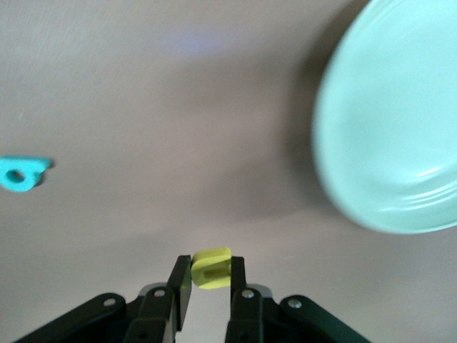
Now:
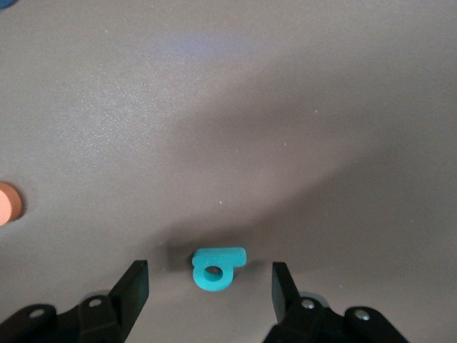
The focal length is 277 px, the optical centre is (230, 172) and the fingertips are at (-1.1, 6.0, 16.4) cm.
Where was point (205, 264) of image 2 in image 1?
[7, 167]
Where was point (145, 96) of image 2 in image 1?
out of view
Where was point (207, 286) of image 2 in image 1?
[10, 186]
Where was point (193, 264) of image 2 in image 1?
out of view
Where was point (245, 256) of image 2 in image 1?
[45, 165]
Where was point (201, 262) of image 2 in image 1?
[4, 165]
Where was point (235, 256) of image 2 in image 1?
[36, 163]
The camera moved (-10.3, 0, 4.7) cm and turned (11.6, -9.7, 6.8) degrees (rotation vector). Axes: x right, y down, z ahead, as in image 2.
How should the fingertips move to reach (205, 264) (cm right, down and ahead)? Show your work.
Match in image 1: (7, 167)
Lens distortion: small
Corrected for the turn = (7, 167) rotated by (-11.6, 9.7, -6.8) degrees = (75, 243)
Parallax in x = 75 - 205 = -130 px
Pixels from centre = 75 - 230 = -155 px
Depth = (focal length × move right - pixels from centre × move ahead) / parallax = (277 × (-10.3) - (-155) × 4.7) / (-130) = (-2853.1 - (-728.5)) / (-130) = -2124.6 / (-130) = 16.3 cm
Right of the camera = (x - centre x) × depth / focal length = (205 - 230) × 16.3 / 277 = -1.5 cm
Down from the camera = (y - centre y) × depth / focal length = (264 - 172) × 16.3 / 277 = 5.4 cm
Offset = (right, down, depth) - fingertips = (-1.5, 5.4, 16.3) - (-1.1, 6.0, 16.4) = (-0.4, -0.6, -0.1) cm
Would closing now pinch that exact spot? yes
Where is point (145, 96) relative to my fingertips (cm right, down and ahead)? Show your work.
Match in image 1: out of view, so can't triangulate
Estimated depth ≈ 15.1 cm
Right of the camera = (x - centre x) × depth / focal length = (145 - 230) × 15.1 / 277 = -4.6 cm
Down from the camera = (y - centre y) × depth / focal length = (96 - 172) × 15.1 / 277 = -4.1 cm
Offset = (right, down, depth) - fingertips = (-4.6, -4.1, 15.1) - (-1.1, 6.0, 16.4) = (-3.5, -10.1, -1.3) cm
Would closing now pinch that exact spot? no
